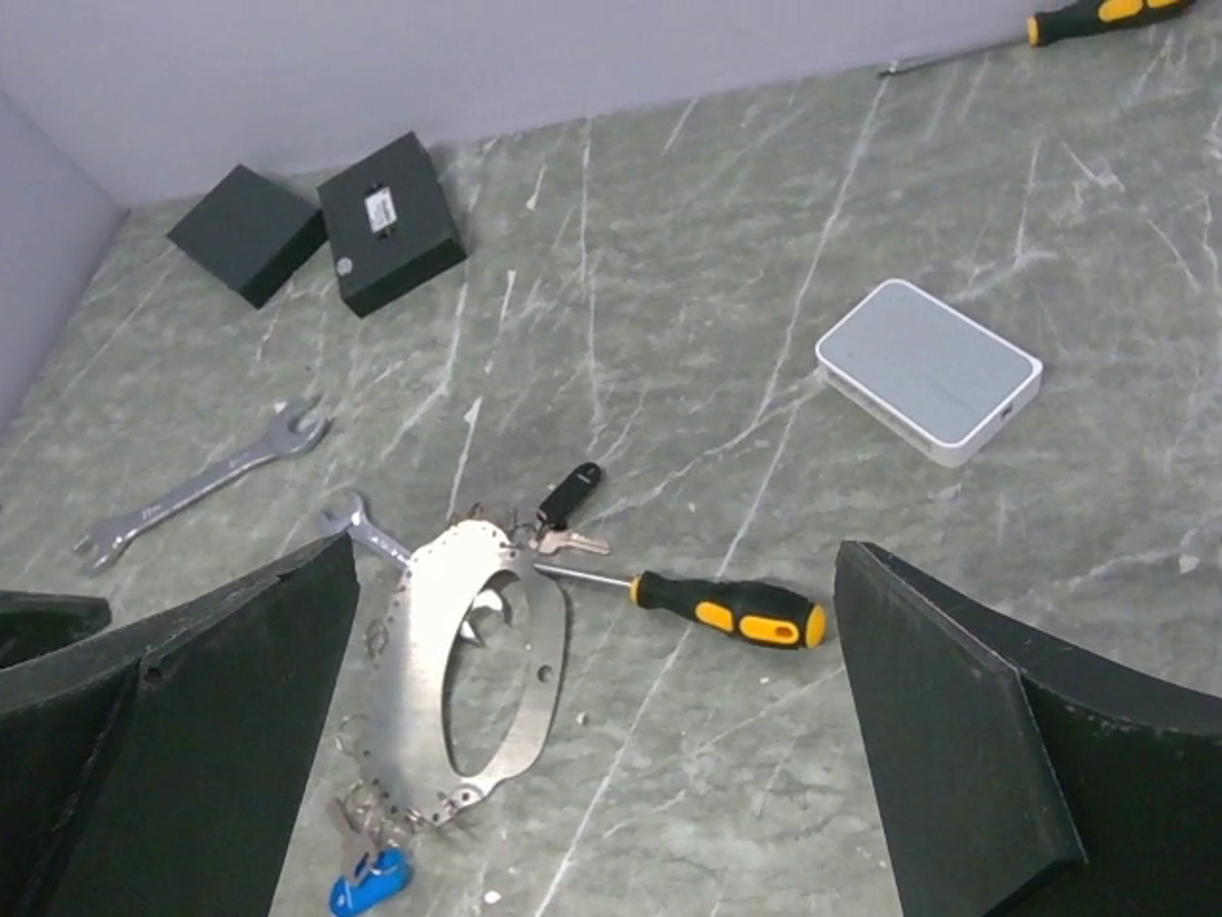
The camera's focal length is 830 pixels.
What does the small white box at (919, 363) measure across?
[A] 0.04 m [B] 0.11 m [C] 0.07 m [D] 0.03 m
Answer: [B] 0.11 m
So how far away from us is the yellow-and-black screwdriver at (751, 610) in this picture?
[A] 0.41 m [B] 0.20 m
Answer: [A] 0.41 m
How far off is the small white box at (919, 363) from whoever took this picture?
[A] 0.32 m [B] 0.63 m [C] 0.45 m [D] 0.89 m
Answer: [C] 0.45 m
